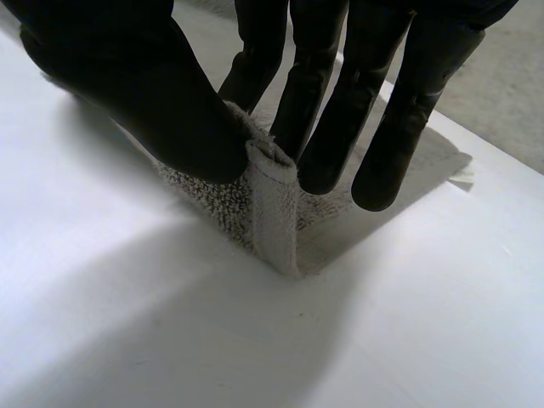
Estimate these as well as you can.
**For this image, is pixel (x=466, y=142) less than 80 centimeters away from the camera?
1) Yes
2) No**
1

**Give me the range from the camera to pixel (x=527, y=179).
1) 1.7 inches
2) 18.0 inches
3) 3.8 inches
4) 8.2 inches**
2

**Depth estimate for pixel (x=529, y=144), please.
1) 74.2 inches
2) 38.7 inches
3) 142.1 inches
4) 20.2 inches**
4

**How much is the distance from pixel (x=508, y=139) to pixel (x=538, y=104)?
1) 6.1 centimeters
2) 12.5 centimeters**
1

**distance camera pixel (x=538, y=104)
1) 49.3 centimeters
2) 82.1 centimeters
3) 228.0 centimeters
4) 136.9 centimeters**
1

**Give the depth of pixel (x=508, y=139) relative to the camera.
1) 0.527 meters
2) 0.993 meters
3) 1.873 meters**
1

